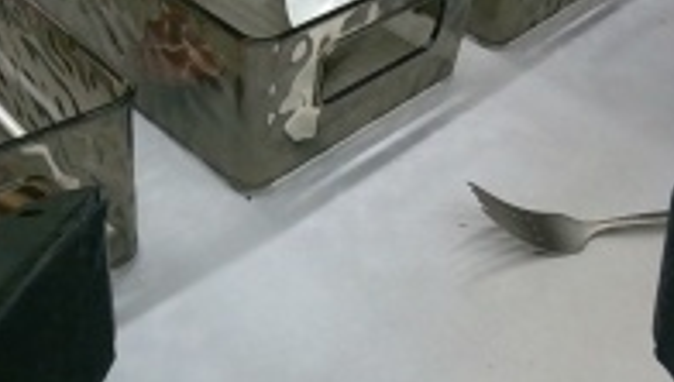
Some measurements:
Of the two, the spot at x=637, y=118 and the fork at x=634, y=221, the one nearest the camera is the fork at x=634, y=221.
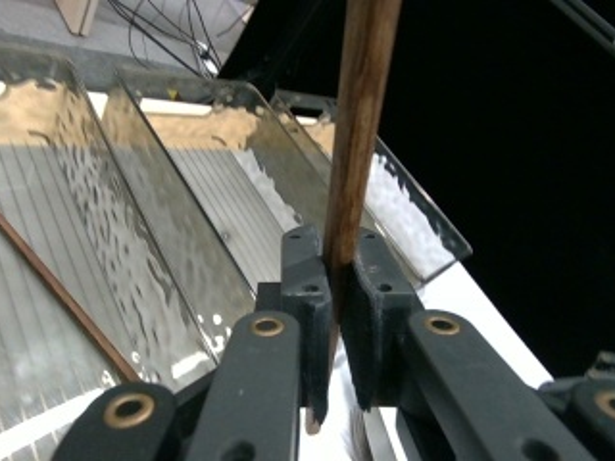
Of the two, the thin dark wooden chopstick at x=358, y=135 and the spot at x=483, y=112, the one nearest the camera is the thin dark wooden chopstick at x=358, y=135.
